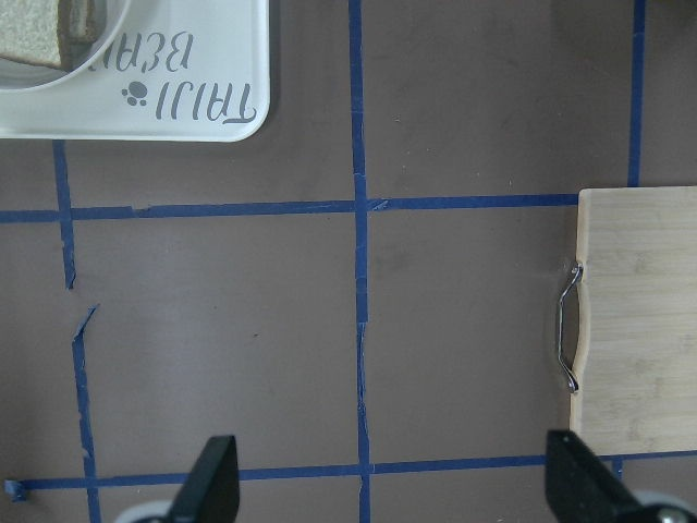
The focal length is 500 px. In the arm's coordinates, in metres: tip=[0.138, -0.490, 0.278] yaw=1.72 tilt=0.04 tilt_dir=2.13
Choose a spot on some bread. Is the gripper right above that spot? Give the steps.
Bread: at (35, 26)
Spot straight below the gripper: (352, 305)
Error right in the picture ≈ -0.230 m
Error up in the picture ≈ 0.219 m
Picture right, in the arm's axes = (cos(yaw), sin(yaw)) = (cos(1.72), sin(1.72)) = (-0.149, 0.989)
Picture up, in the arm's axes = (-sin(yaw), cos(yaw)) = (-0.989, -0.149)
Move = error right × picture right + error up × picture up = -0.230 × (-0.149, 0.989) + 0.219 × (-0.989, -0.149) = (-0.182, -0.260) m
Goal = tip + move = (0.138, -0.490) + (-0.182, -0.260) = (-0.044, -0.750) m
Distance to move = √((-0.182)² + (-0.260)²) = 0.317 m
Lined up (within 0.02 m)? 0.317 ≥ 0.02, so no
